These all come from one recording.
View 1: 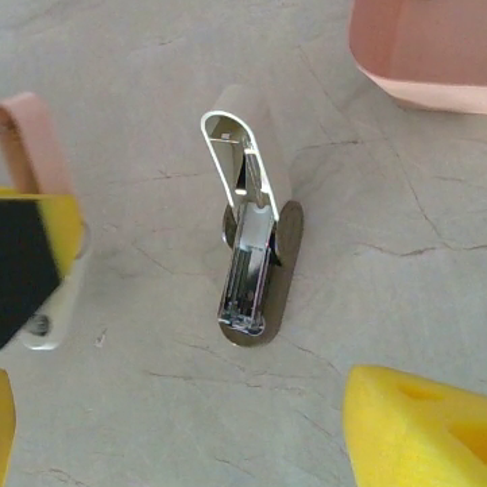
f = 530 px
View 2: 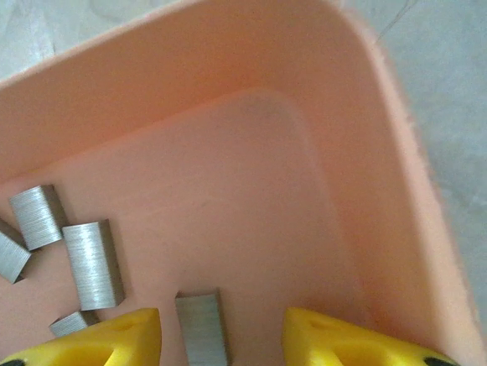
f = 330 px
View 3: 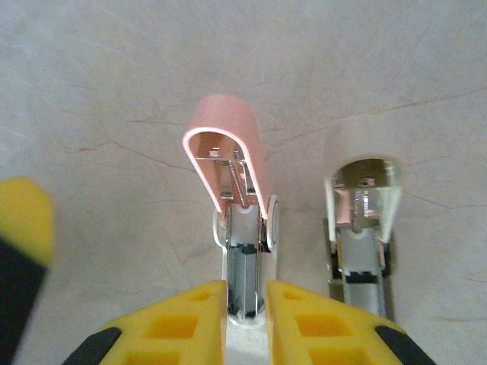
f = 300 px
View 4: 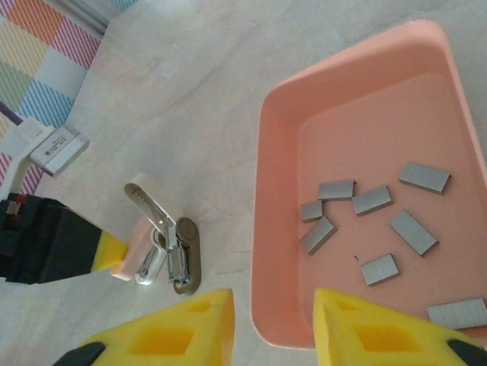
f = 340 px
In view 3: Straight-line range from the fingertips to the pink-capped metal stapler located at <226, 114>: 5.7 cm.
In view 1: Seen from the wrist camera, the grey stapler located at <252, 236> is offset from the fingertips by 3.5 cm right.
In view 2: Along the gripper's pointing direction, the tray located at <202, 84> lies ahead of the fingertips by 2.0 cm.
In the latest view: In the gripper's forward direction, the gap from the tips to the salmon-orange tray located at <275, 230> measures 12.1 cm.
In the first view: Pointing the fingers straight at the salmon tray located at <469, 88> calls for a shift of 9.9 cm right and 2.7 cm up.
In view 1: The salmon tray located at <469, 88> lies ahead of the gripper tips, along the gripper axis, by 10.5 cm.
